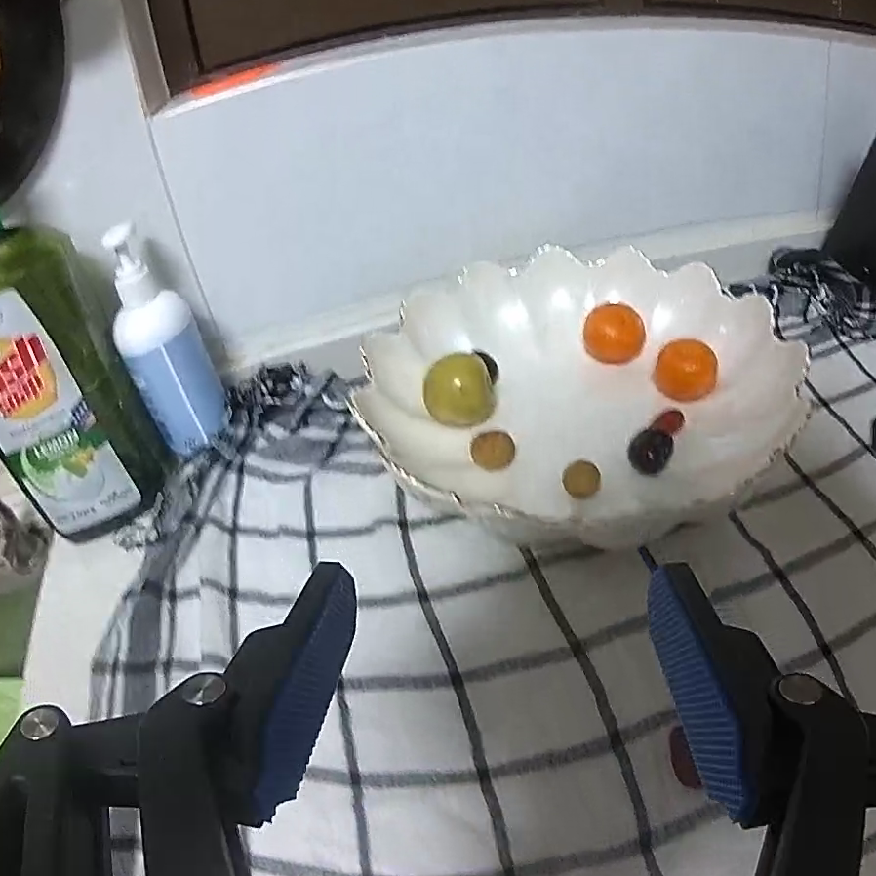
Question: Teleop here, how wide is the green fruit seen at (457,388) so I can set the jaws? Tell me briefly.
Answer: The real-world width of the green fruit seen at (457,388) is close to 46 millimetres.

